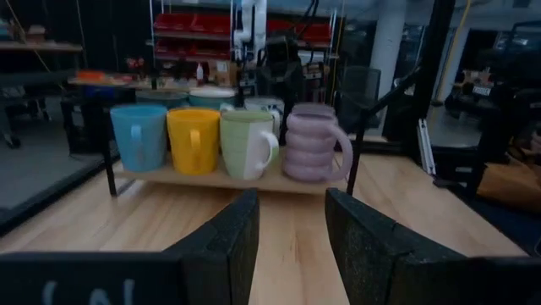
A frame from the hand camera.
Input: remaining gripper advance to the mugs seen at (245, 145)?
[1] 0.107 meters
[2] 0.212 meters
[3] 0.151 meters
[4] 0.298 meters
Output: [4] 0.298 meters
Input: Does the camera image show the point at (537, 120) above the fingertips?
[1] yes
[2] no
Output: [1] yes
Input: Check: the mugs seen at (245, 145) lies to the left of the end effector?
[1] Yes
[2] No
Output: [1] Yes
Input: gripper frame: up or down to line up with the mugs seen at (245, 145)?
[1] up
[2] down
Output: [2] down
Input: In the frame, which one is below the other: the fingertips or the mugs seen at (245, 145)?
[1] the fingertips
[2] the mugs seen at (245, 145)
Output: [1] the fingertips
